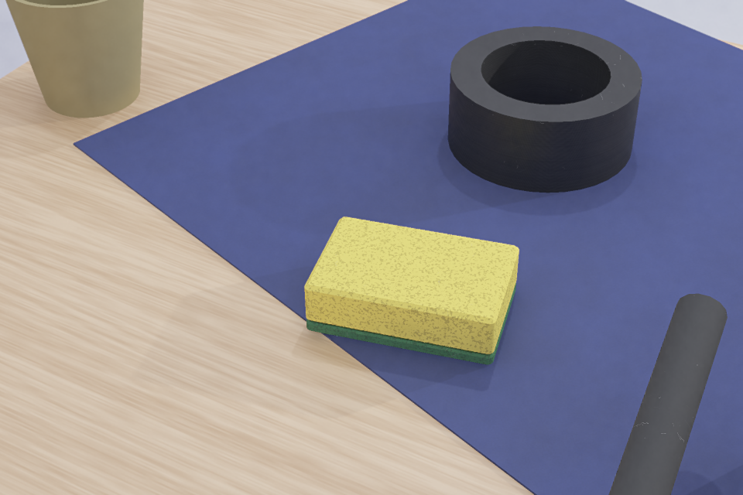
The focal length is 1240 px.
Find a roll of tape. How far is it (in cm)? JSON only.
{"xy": [542, 132], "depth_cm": 68.9}
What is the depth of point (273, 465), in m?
0.551
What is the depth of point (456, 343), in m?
0.596
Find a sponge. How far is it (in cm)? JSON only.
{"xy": [412, 289], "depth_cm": 59.9}
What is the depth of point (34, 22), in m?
0.734
